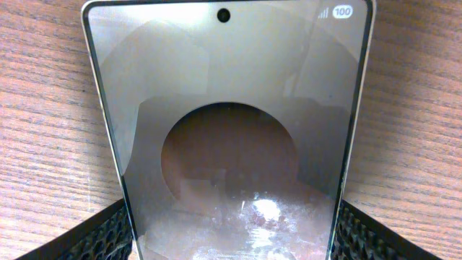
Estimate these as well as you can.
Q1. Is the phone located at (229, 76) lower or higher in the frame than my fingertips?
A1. The phone located at (229, 76) is higher in the frame.

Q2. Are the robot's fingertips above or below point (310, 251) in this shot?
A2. The robot's fingertips appear above point (310, 251) in the shot.

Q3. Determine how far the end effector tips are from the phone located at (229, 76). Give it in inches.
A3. Distance is 2 inches.

